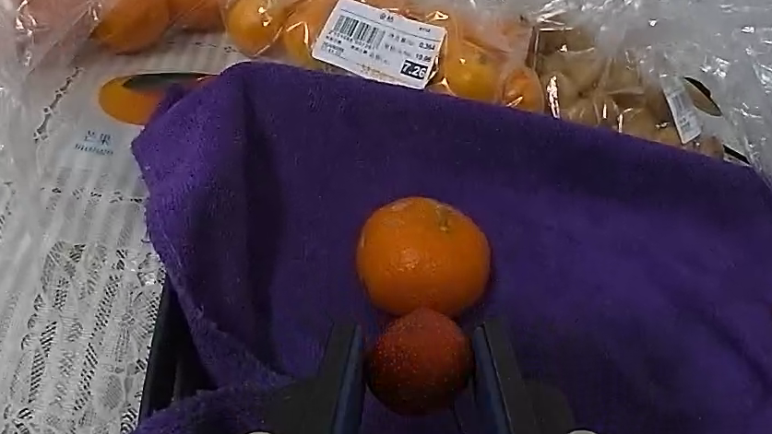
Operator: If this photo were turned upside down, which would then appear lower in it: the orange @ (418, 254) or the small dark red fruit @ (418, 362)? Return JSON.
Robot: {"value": "the orange"}
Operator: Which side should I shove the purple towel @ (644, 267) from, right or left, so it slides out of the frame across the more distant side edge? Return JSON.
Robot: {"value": "right"}
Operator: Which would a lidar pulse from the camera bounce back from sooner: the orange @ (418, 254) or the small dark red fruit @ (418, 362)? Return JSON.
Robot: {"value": "the small dark red fruit"}
